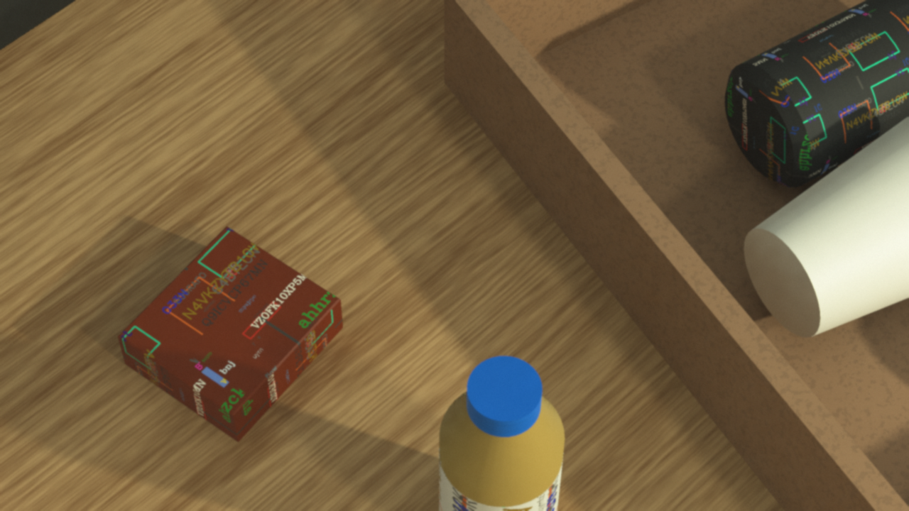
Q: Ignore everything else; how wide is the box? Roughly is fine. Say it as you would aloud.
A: Three inches
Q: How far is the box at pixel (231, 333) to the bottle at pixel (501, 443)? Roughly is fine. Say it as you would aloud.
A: Seven inches
